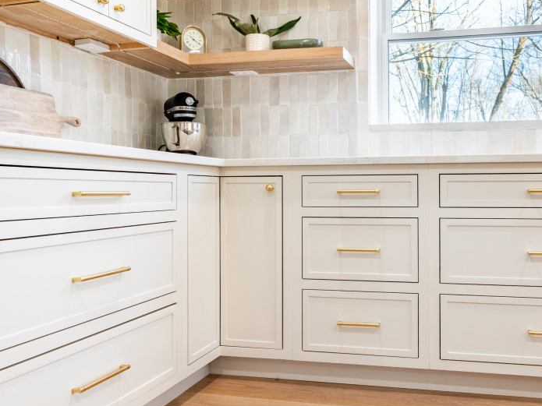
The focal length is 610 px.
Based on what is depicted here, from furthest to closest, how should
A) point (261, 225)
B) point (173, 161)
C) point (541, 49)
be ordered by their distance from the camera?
point (541, 49) > point (261, 225) > point (173, 161)

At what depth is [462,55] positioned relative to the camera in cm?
297

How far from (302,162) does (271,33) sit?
910 millimetres

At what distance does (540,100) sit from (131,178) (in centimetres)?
203

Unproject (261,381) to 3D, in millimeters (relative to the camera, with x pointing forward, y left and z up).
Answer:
(2456, 38, -729)

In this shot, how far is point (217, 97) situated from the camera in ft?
10.3

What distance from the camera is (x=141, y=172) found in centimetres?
187

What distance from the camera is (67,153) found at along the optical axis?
1521 millimetres

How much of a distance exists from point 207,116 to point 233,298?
3.60 ft

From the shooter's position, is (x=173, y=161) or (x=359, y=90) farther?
(x=359, y=90)

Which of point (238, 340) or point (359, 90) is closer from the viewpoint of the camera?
point (238, 340)

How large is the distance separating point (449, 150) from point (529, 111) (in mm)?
428

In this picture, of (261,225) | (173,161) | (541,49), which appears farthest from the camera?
(541,49)

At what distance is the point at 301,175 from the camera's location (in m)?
2.37

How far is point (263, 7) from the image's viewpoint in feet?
10.1

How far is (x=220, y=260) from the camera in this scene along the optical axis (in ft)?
8.11

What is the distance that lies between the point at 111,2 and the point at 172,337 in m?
1.19

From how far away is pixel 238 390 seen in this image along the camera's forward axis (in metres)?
2.33

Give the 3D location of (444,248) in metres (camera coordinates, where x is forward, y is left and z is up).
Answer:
(2.22, -0.64, -0.17)

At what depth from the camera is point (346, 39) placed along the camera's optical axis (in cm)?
295

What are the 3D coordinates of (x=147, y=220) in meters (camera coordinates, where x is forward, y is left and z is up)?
(1.90, 0.39, -0.05)

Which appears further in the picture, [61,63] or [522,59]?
[522,59]

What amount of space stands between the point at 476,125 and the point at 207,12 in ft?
4.82
